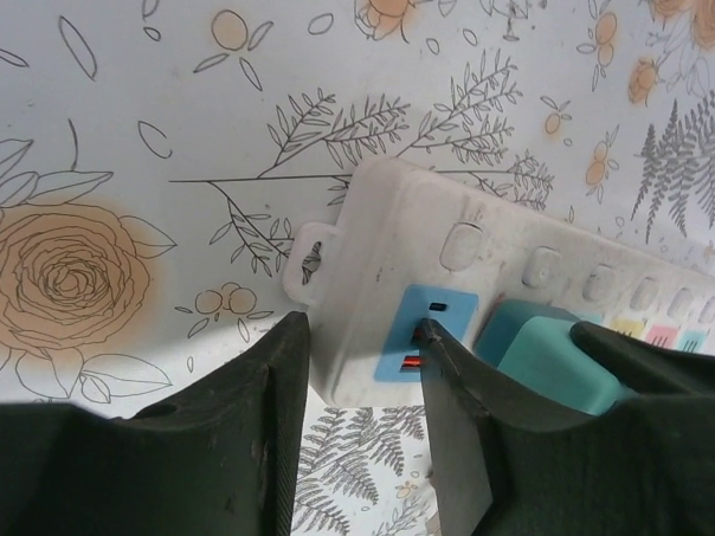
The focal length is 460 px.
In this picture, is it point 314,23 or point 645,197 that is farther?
point 645,197

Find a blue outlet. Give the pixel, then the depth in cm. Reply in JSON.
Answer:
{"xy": [456, 309], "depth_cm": 15.2}

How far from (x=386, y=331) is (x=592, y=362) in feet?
0.203

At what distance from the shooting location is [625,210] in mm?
239

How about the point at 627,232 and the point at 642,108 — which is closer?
the point at 642,108

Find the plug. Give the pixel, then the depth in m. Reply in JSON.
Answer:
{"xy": [546, 360], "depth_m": 0.143}

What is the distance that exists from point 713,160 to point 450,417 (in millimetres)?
278

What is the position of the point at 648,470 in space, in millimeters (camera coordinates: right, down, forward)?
(20, 14, 32)

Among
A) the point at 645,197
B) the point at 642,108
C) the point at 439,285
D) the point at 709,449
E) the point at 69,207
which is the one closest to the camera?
the point at 709,449

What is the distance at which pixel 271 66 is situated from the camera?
0.126 meters

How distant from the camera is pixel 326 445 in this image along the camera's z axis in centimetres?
19.1

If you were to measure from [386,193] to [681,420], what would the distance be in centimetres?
10.4

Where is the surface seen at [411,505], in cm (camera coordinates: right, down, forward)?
(2.8, 12.3, 23.9)

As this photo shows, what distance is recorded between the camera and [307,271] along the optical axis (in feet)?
0.510

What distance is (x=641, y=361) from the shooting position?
12.8 centimetres

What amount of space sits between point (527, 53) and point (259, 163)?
4.27 inches

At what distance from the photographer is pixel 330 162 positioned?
14.5 centimetres

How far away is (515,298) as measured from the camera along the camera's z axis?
166 millimetres

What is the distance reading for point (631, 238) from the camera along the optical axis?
25.1 cm
